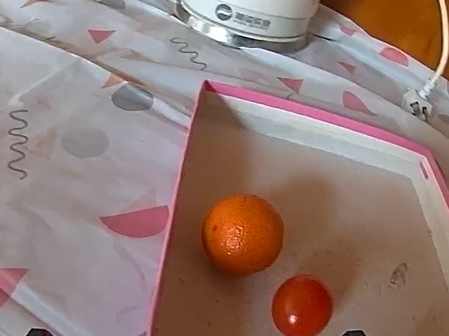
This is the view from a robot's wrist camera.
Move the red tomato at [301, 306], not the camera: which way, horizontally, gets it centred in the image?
Left.
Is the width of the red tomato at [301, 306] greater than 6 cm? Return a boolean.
False
